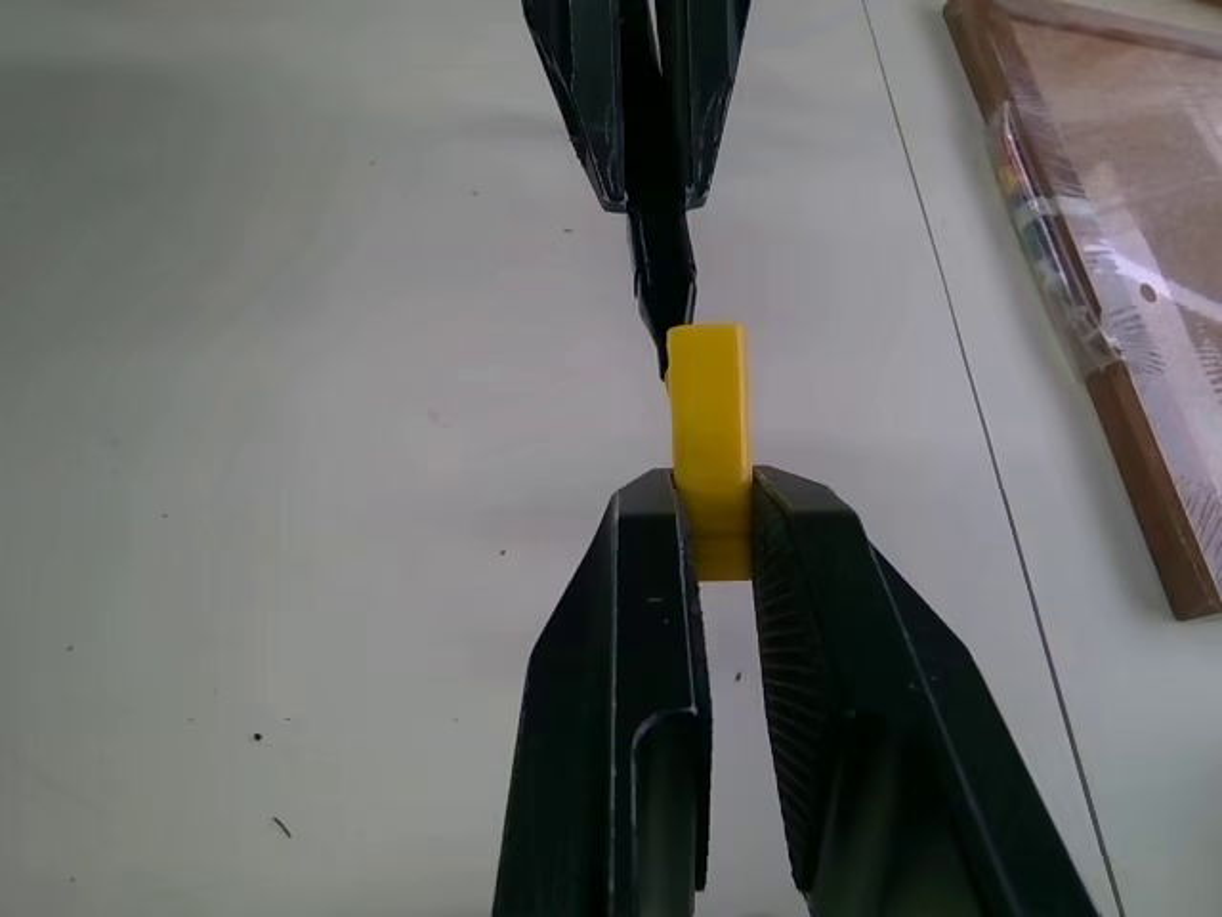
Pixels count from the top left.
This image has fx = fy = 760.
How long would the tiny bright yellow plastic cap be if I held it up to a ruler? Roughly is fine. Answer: About 0.03 m.
